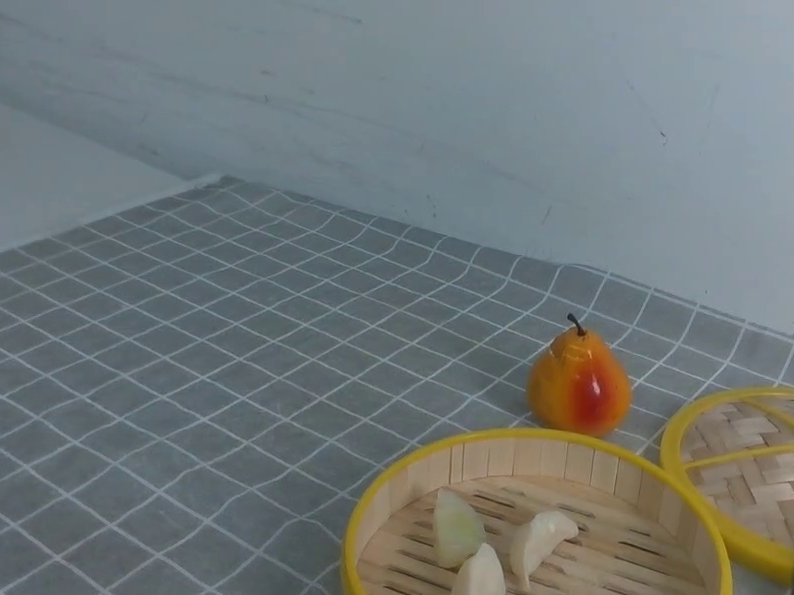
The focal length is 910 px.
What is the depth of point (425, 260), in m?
0.953
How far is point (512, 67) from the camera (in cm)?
85.9
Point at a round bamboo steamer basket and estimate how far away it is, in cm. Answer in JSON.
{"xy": [645, 556], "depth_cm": 57.2}
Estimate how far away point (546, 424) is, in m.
0.703
